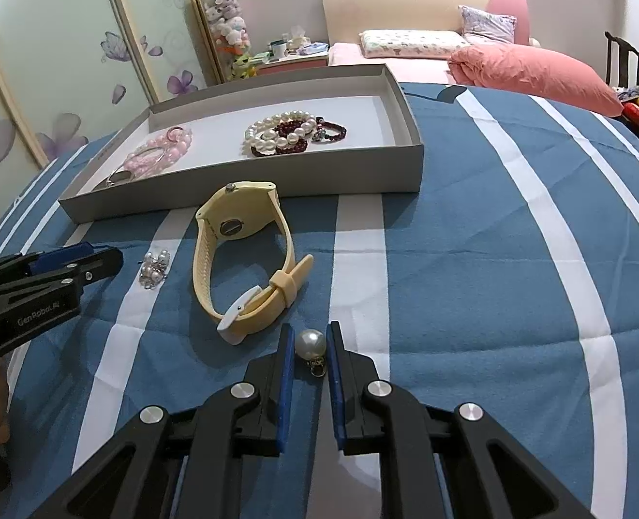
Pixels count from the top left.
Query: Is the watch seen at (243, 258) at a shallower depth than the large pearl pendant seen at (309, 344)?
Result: no
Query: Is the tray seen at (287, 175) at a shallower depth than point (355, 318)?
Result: no
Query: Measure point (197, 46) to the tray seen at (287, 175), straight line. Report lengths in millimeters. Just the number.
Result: 2155
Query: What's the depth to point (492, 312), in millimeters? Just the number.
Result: 124
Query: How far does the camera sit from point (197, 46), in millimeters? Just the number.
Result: 1558
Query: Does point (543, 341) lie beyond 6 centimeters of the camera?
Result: yes
